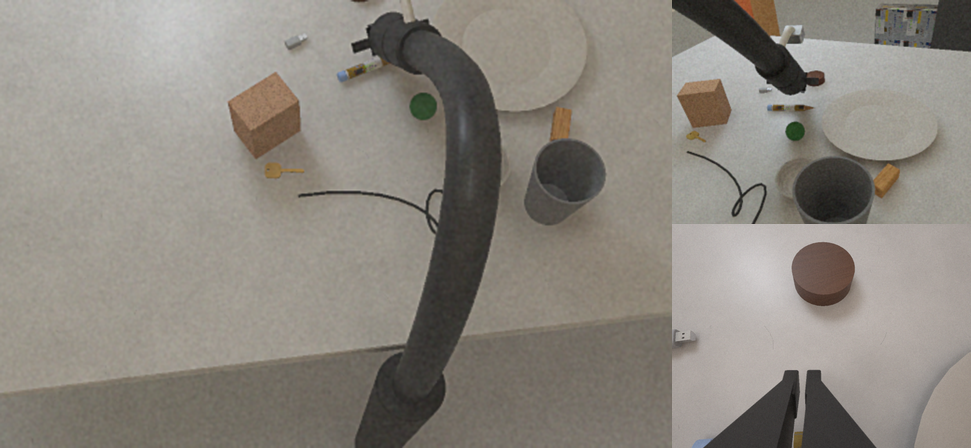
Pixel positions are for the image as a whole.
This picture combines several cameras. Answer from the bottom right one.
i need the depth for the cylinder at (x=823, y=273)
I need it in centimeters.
16.8 cm.
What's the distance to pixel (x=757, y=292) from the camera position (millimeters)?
Roughly 184 mm.
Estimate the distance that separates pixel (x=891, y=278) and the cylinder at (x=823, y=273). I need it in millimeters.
It comes to 71 mm.
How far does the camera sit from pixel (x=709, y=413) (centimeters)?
Looks like 14.9 cm.
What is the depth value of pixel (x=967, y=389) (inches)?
It's about 5.7 in away.
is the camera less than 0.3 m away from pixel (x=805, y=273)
Yes
